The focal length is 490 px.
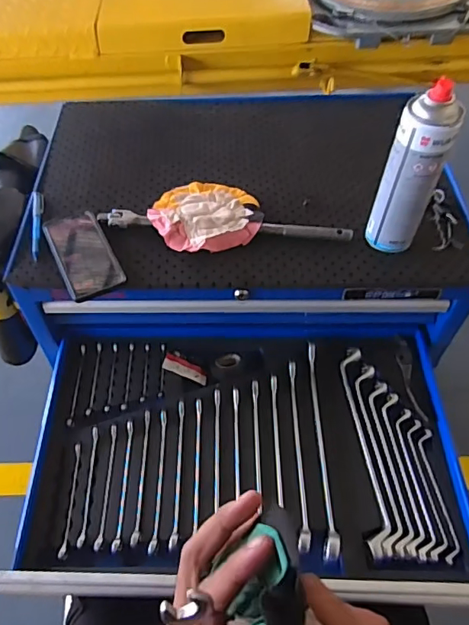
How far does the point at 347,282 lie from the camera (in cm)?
68.5

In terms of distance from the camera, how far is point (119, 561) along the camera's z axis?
581 millimetres

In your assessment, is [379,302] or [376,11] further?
[376,11]

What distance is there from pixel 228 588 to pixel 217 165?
686 mm

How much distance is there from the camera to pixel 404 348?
80.0 cm

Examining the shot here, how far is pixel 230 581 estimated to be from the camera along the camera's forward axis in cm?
24.5

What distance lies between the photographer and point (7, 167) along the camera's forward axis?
0.834 metres

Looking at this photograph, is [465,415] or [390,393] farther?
[465,415]

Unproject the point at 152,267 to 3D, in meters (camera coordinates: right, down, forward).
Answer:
(-0.116, -0.060, 0.689)

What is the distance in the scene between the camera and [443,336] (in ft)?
2.529

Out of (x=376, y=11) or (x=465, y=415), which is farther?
(x=465, y=415)

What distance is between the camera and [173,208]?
742 mm

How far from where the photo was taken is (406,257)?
70.1 centimetres

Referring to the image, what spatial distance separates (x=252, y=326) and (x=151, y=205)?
0.816ft

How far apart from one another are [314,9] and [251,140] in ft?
1.292

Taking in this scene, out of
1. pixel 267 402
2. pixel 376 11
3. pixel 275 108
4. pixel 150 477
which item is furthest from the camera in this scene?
pixel 376 11

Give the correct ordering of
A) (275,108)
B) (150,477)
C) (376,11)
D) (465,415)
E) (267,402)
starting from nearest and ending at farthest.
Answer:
1. (150,477)
2. (267,402)
3. (275,108)
4. (376,11)
5. (465,415)

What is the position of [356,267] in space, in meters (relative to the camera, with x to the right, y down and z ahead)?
(0.163, -0.058, 0.691)

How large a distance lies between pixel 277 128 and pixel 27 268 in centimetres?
45.7

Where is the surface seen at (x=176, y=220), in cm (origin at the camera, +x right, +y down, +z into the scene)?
(-8.5, -12.8, 70.9)

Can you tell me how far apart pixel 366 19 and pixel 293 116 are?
0.302m

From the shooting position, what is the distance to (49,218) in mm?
740

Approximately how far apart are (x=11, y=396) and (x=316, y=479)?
1.327 meters
